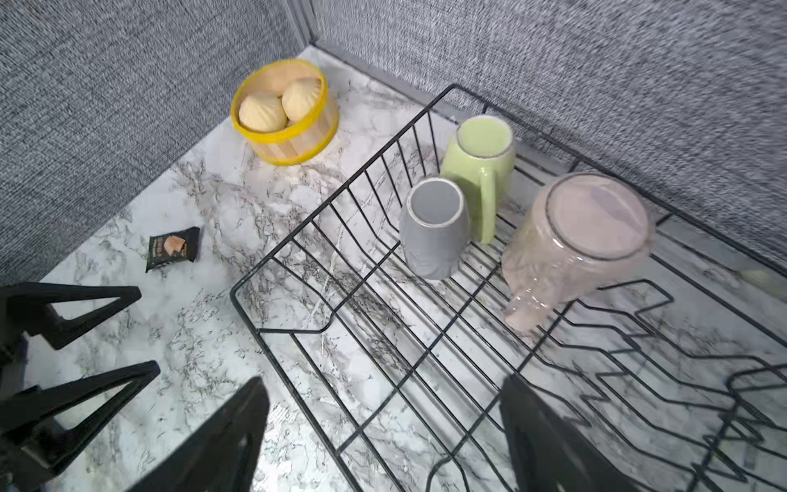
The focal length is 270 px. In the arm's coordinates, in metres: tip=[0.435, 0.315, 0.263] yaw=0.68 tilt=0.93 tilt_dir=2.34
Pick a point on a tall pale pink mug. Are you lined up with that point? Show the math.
Tall pale pink mug: pixel (574, 239)
Where the gripper would land, going straight down: (412, 389)
Offset right in the picture ≈ 0.133 m
Offset up in the picture ≈ 0.097 m
Picture right, in the arm's axes = (cos(yaw), sin(yaw)) = (cos(0.68), sin(0.68)) = (0.778, 0.629)
Picture up, in the arm's axes = (-sin(yaw), cos(yaw)) = (-0.629, 0.778)
Move = offset right × picture right + offset up × picture up = 0.133 × (0.778, 0.629) + 0.097 × (-0.629, 0.778) = (0.042, 0.159) m
Target = tip + move = (0.435, 0.315) + (0.042, 0.159) = (0.477, 0.474) m
Distance to move = √(0.042² + 0.159²) = 0.164 m
Lined up (within 0.02 m)? 0.164 ≥ 0.02, so no
